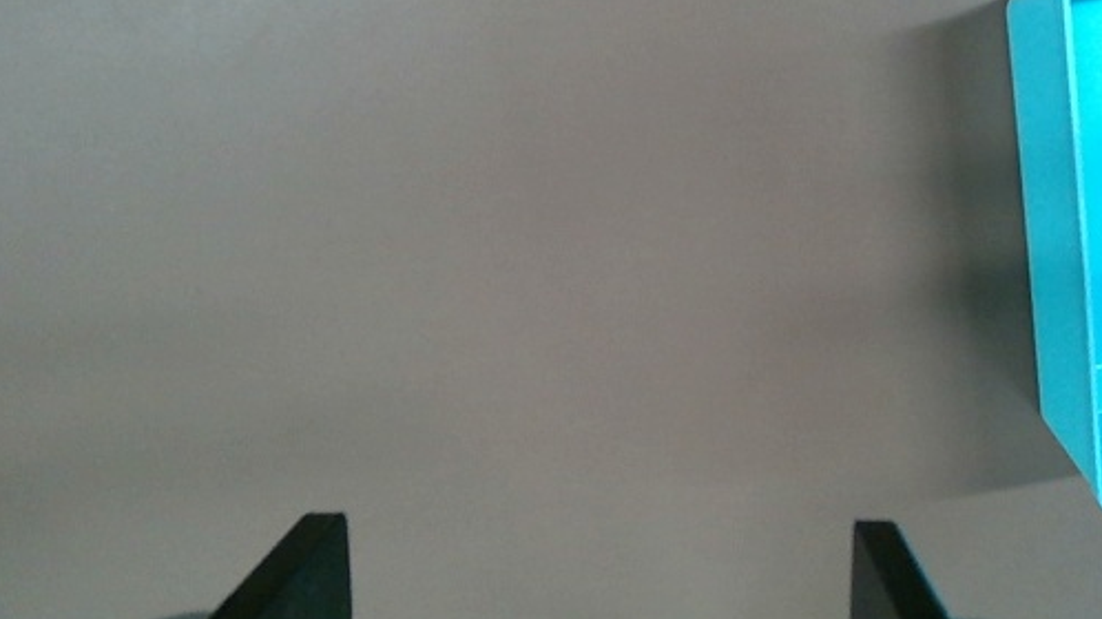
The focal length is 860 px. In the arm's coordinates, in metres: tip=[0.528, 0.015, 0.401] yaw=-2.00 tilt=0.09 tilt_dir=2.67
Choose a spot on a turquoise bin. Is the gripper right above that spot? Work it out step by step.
Turquoise bin: at (1049, 222)
Where the gripper would land: (644, 190)
Error right in the image ≈ 0.249 m
Error up in the image ≈ -0.016 m
Image right, in the arm's axes = (cos(yaw), sin(yaw)) = (cos(-2.00), sin(-2.00)) = (-0.416, -0.909)
Image up, in the arm's axes = (-sin(yaw), cos(yaw)) = (0.909, -0.416)
Move = error right * image right + error up * image up = 0.249 * (-0.416, -0.909) + (-0.016) * (0.909, -0.416) = (-0.118, -0.220) m
Target = tip + move = (0.528, 0.015) + (-0.118, -0.220) = (0.410, -0.205) m
Distance to move = sqrt((-0.118)^2 + (-0.220)^2) = 0.250 m
Lined up (within 0.02 m)? 0.250 >= 0.02, so no
